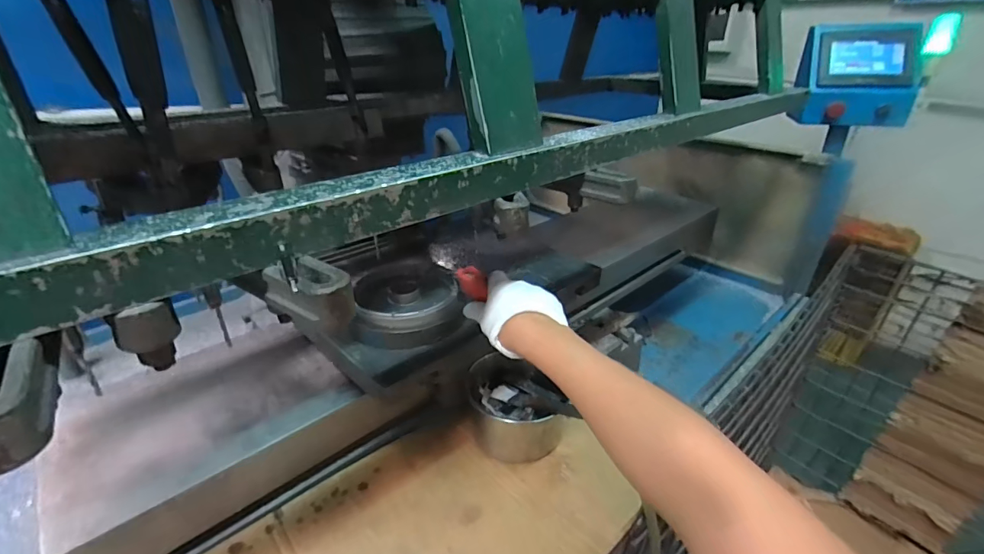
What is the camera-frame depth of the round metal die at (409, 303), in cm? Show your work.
Edges: (355, 303), (464, 303)
Actual size across the view ≈ 15.1 cm
Size in pixels = 464 - 355 = 109 px
Focal length ≈ 450 px
Distance = focal length * actual size / size in pixels = 450 * 15.1 / 109 = 62.3 cm
